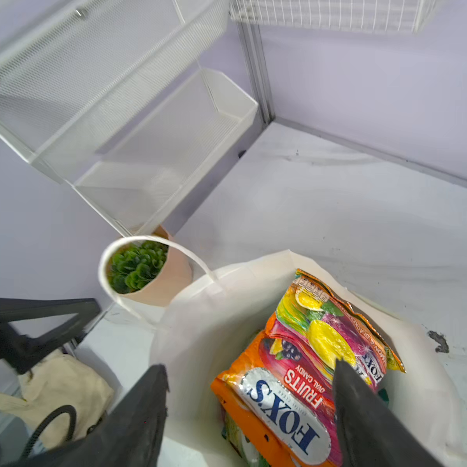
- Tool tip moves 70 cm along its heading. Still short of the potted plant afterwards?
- No.
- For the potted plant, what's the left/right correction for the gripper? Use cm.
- Left: 17.7 cm.
